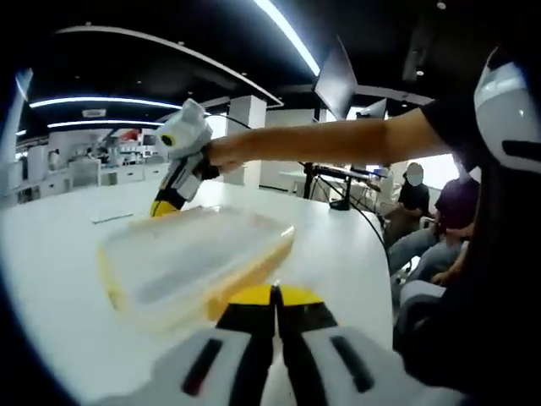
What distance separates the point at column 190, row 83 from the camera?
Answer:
Relative to the camera, the point at column 190, row 83 sits at a depth of 311.9 cm.
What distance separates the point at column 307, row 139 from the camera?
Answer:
Relative to the camera, the point at column 307, row 139 sits at a depth of 26.4 cm.
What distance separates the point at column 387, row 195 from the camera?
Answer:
Relative to the camera, the point at column 387, row 195 sits at a depth of 215.4 cm.
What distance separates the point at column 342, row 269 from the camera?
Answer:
Relative to the camera, the point at column 342, row 269 sits at a depth of 26.0 cm.
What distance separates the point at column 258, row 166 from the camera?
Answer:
Relative to the camera, the point at column 258, row 166 sits at a depth of 492.9 cm.
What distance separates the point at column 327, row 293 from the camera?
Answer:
Relative to the camera, the point at column 327, row 293 sits at a depth of 20.3 cm.
